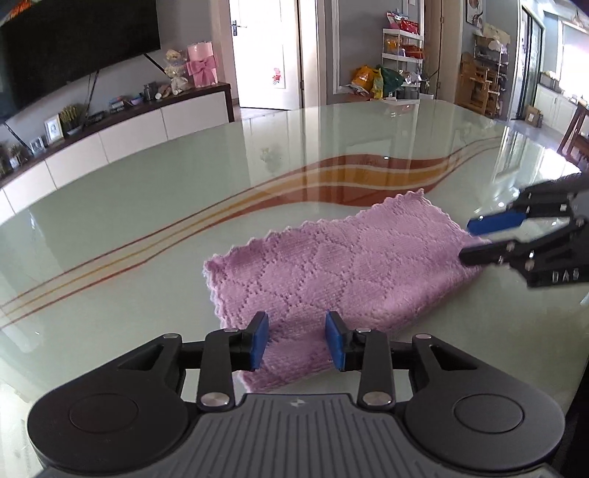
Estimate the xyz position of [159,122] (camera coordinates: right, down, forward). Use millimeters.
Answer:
(-754, -731, 1255)

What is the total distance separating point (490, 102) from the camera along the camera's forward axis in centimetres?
246.5

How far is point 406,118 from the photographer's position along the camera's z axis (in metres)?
0.548

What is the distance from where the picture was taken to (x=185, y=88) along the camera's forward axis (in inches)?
53.63

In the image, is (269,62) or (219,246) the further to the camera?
(269,62)

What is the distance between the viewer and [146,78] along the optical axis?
50.38 inches

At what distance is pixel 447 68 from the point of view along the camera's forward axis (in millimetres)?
2422

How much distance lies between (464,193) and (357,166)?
0.146 m

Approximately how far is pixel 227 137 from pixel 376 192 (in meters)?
0.306

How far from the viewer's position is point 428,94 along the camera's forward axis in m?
2.201

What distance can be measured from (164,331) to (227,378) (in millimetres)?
130

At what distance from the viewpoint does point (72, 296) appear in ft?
0.644

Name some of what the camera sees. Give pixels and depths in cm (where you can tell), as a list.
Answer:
- glass table (166, 191)
- shelf rack (401, 63): 197.5 cm
- white sideboard (122, 136): 117.7 cm
- pink knitted towel (331, 265): 18.6 cm
- doorway (269, 55): 203.5 cm

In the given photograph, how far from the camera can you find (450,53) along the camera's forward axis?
2268mm

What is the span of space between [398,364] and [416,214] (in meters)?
0.192

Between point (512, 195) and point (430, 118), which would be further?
point (430, 118)

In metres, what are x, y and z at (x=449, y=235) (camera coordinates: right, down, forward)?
(0.139, -0.018, 0.222)

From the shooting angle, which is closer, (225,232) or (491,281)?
(491,281)
